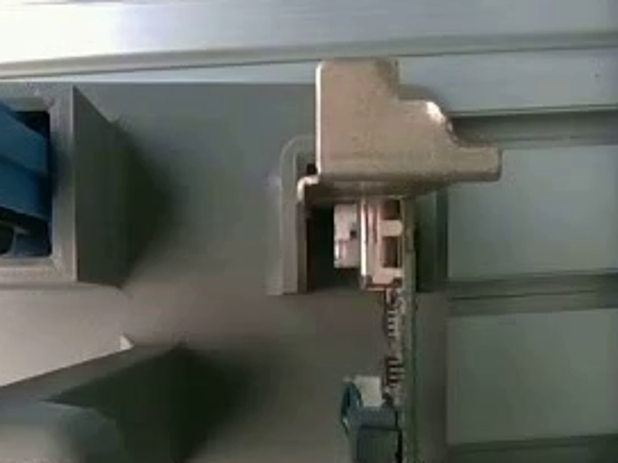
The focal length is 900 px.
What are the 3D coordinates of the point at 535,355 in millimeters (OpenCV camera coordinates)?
(55, 30, 217)

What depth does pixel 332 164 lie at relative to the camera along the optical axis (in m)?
0.119

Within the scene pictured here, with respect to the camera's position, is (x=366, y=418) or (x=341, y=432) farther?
(x=341, y=432)

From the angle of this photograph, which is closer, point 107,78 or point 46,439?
point 46,439

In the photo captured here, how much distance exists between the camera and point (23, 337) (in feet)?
0.695

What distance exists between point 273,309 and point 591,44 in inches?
3.91

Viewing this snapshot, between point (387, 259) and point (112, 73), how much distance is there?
10.6 cm

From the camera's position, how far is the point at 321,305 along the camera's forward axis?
0.214 meters

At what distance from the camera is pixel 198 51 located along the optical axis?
8.73 inches

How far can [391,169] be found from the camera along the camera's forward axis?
0.386 feet

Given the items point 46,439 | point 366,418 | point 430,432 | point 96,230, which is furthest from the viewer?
point 430,432

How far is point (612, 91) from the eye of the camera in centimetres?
22.1

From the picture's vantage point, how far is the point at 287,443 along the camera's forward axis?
211mm

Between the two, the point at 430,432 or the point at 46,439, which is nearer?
the point at 46,439

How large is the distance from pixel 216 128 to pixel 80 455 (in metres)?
0.148

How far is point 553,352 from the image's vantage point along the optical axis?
0.712 ft

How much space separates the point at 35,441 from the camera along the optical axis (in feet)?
0.241

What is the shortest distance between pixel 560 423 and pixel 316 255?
7.5 cm

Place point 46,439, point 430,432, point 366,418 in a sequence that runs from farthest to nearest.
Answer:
point 430,432 → point 366,418 → point 46,439

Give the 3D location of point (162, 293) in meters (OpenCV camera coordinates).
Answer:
(-0.035, 0.015, 0.213)

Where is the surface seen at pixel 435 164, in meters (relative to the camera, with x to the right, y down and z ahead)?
(0.016, -0.008, 0.117)

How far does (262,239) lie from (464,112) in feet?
0.189

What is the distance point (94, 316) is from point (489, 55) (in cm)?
11.3
